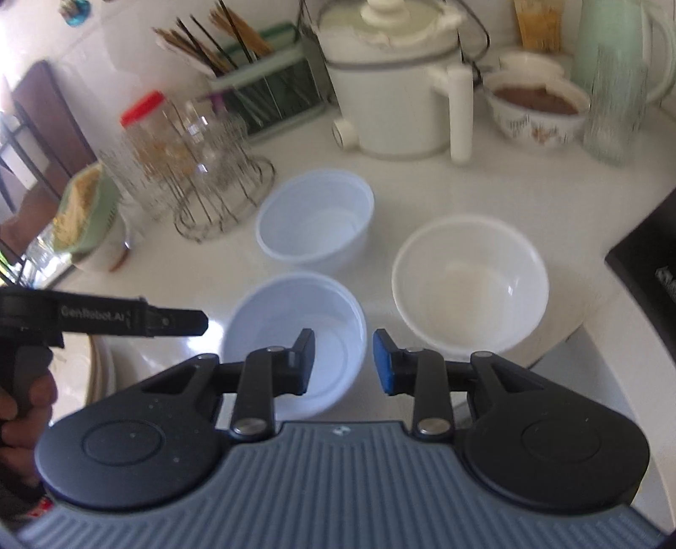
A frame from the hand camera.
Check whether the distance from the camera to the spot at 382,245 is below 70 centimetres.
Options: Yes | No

Yes

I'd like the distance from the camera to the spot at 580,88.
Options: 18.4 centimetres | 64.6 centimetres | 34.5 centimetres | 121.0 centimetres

34.5 centimetres

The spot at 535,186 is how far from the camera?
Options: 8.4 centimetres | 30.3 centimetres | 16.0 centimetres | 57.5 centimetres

30.3 centimetres

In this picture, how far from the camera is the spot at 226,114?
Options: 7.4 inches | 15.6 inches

15.6 inches

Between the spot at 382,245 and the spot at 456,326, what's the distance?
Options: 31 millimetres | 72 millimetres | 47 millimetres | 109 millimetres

109 millimetres

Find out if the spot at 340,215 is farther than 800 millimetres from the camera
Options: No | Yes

No

